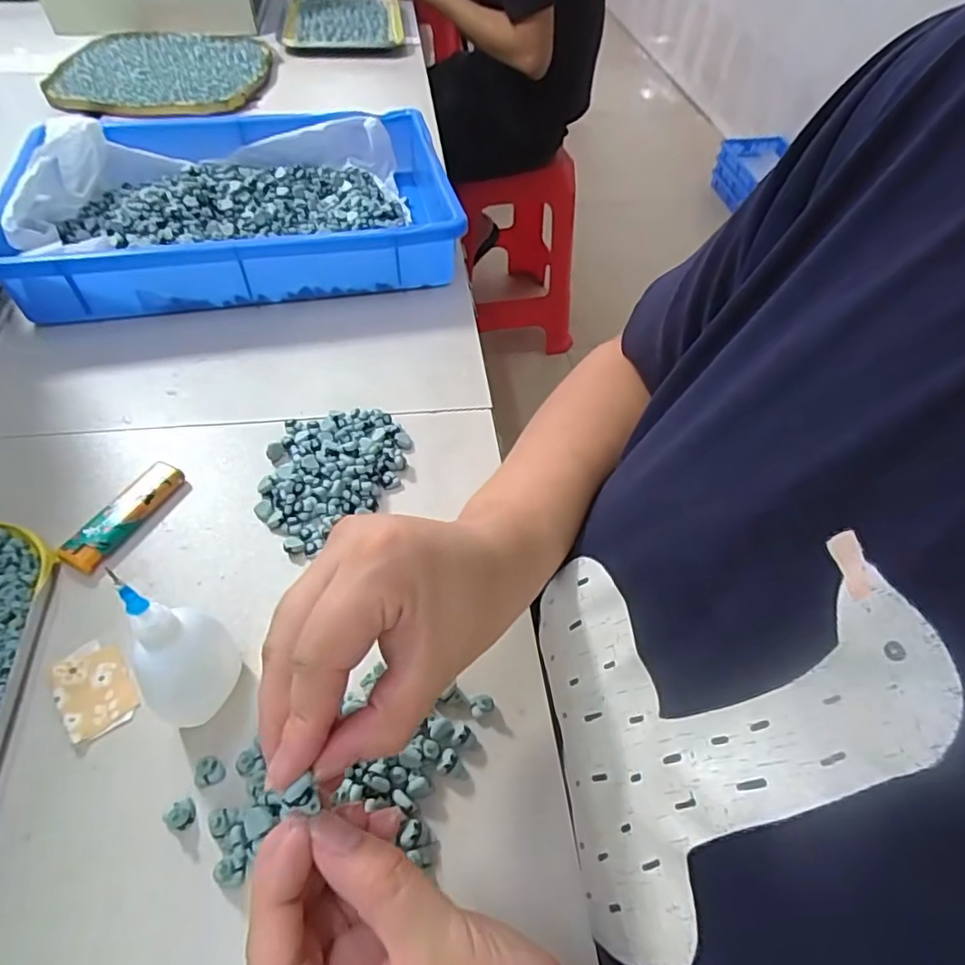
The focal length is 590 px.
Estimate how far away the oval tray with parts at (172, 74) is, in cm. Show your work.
Opposite edges: (47, 76), (270, 76)
Real size ~ 29.5 cm
Apparent size = 270 - 47 = 223 px
Depth = focal length * real size / apparent size = 590 * 29.5 / 223 = 78.0 cm
